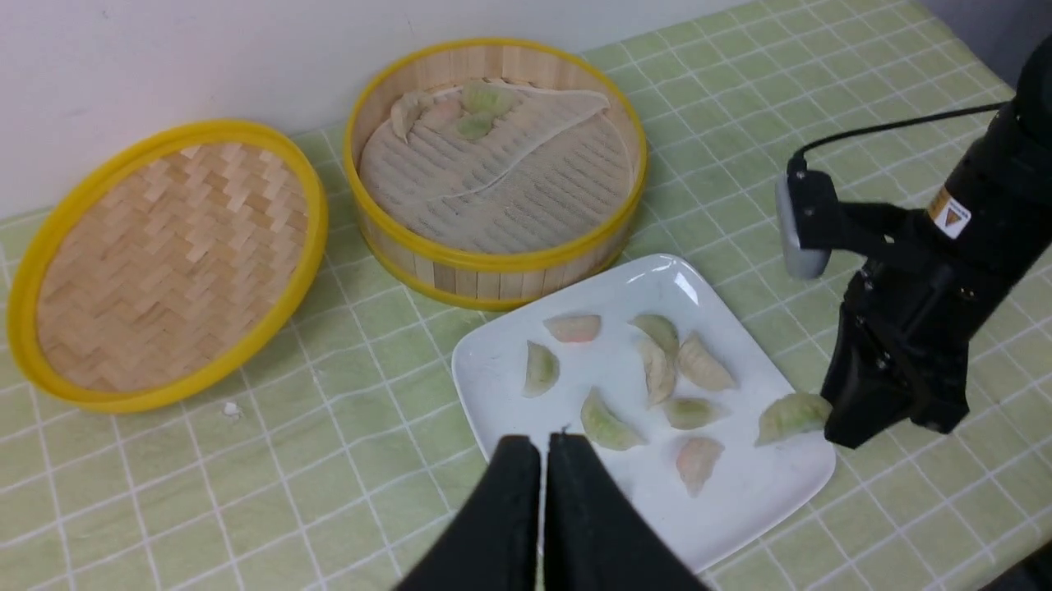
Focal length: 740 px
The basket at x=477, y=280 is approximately 25.3 centimeters in width.
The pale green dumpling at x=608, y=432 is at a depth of 55.4 centimeters.
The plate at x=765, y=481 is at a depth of 55.2 centimeters.
